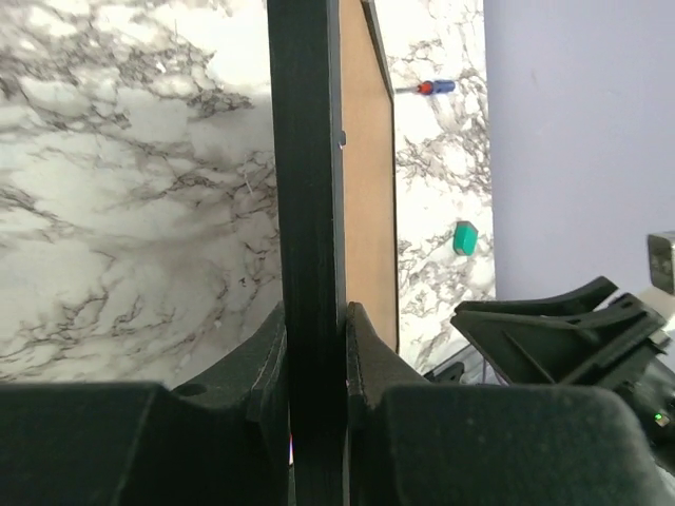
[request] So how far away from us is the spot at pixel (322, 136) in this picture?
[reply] 101 millimetres.
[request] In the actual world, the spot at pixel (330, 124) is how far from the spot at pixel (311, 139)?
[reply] That's roughly 6 millimetres.
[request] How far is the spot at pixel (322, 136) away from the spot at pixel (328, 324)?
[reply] approx 48 millimetres
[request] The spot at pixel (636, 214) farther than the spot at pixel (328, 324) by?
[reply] It's 578 millimetres farther away.
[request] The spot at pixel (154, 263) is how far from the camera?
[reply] 334 millimetres.
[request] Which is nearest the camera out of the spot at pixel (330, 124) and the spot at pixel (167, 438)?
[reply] The spot at pixel (167, 438), I think.
